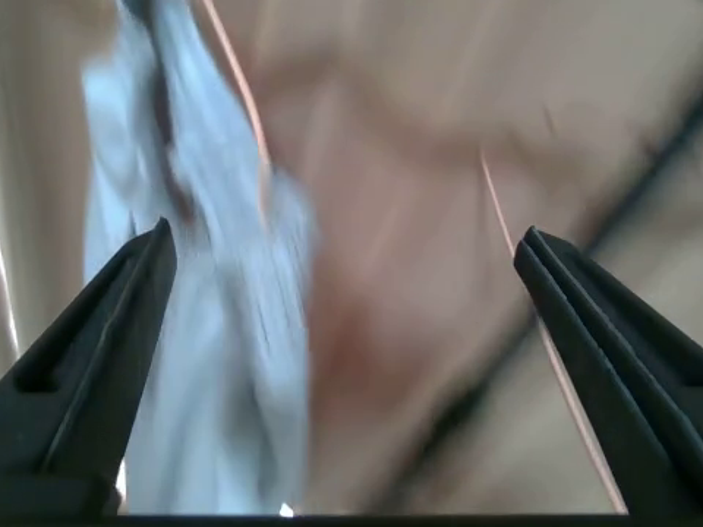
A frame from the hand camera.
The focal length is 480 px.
From the camera, how far is the spot at pixel (450,501)? [mm] 841 mm
From the camera, how far is the spot at pixel (561,390)? [mm] 640 mm
From the camera, how far is the spot at pixel (317,114)? [mm] 414 mm
From the camera, how far is the spot at pixel (287,82)? [mm] 396 mm
From the camera, how far is the spot at pixel (626,258)? [mm] 511 mm
From the camera, how far is the spot at pixel (648,293)? [mm] 537 mm
Tell me the distance from the camera to the spot at pixel (396,393). [mm] 659 mm
